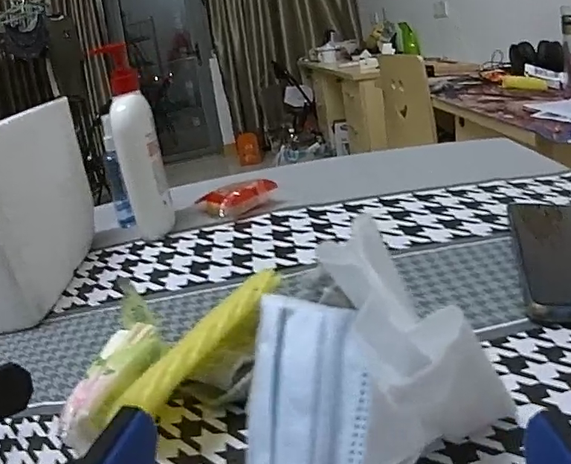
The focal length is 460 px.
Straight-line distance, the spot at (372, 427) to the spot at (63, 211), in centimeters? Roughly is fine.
About 37 cm.
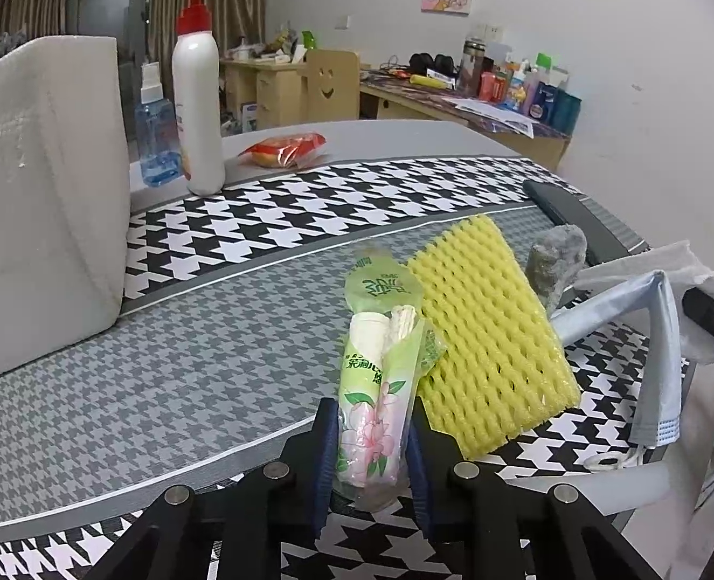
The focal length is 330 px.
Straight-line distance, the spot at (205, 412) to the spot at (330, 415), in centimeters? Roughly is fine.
About 6 cm.
